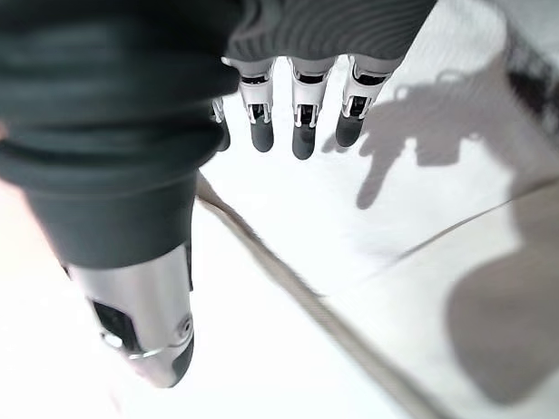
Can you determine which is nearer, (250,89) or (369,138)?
(250,89)

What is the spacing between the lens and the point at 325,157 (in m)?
0.336

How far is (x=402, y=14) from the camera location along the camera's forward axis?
0.078 metres

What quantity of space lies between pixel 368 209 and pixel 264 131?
0.186 metres

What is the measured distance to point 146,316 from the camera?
7.1 cm

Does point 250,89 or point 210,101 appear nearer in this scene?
point 210,101

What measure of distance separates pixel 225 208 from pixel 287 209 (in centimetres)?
7.8

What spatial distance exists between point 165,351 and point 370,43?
108 mm

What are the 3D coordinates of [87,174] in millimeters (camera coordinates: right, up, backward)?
(-35, 6, -51)

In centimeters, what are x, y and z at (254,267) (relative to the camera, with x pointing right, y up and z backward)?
(-3.1, -7.2, -34.9)

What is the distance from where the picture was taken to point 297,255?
33.3cm

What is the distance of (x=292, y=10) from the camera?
69 mm

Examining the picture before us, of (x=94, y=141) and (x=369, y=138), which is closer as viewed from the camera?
(x=94, y=141)

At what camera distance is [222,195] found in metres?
0.356

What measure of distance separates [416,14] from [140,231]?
8.9 centimetres

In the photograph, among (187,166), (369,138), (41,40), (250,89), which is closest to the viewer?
(41,40)

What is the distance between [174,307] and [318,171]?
0.921 ft

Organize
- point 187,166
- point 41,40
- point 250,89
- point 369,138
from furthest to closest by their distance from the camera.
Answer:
point 369,138, point 250,89, point 187,166, point 41,40

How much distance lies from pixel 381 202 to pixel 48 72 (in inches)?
12.62

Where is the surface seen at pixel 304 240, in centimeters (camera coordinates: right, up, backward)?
(2.9, -3.7, -33.4)

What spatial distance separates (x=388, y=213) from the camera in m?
0.326

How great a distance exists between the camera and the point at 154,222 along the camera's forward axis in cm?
6.2

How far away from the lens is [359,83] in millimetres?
134
